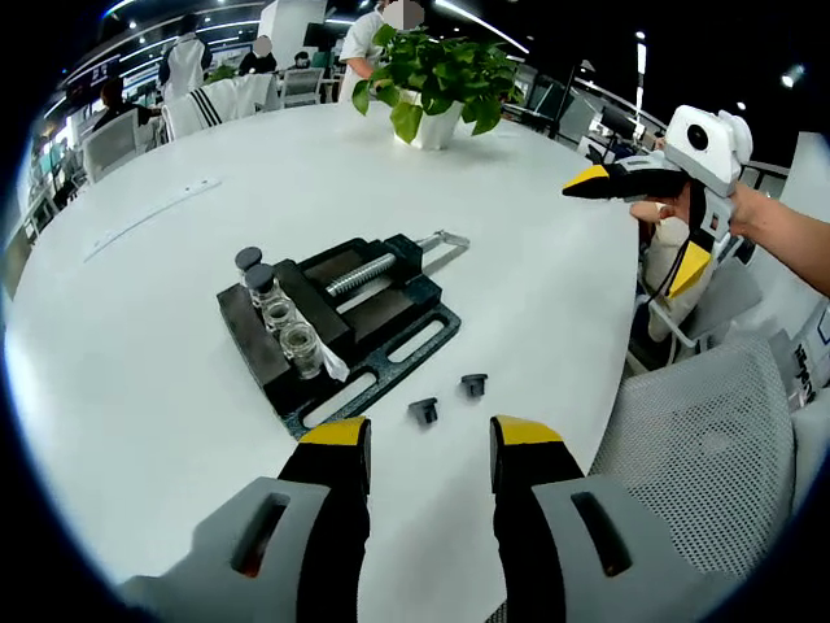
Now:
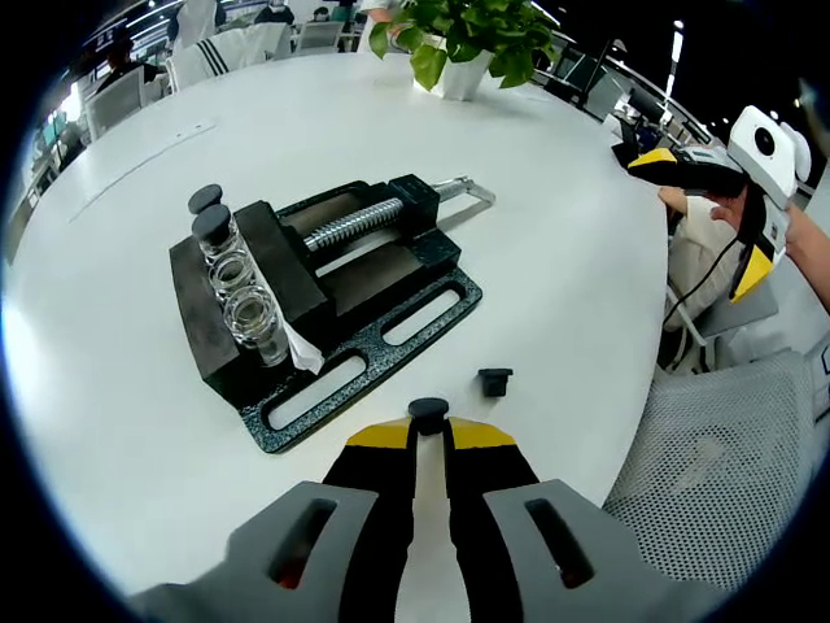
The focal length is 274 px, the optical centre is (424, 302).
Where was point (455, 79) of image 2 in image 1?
[432, 130]
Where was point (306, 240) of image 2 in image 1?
[327, 288]
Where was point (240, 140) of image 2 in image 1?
[247, 198]
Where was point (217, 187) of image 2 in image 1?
[257, 250]
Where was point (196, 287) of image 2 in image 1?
[248, 322]
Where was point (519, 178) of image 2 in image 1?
[490, 221]
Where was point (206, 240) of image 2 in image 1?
[255, 290]
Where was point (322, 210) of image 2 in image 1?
[332, 263]
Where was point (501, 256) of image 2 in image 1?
[475, 290]
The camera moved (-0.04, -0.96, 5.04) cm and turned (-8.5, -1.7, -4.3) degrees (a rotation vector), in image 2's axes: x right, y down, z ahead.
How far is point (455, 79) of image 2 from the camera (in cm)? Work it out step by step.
Same point in image 1: (432, 130)
Lens distortion: too large to triangulate
Depth by eye ~ 39.2 cm
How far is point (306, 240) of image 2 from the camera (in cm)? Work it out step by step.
Same point in image 1: (327, 288)
Lens distortion: too large to triangulate
Depth by eye ~ 12.1 cm
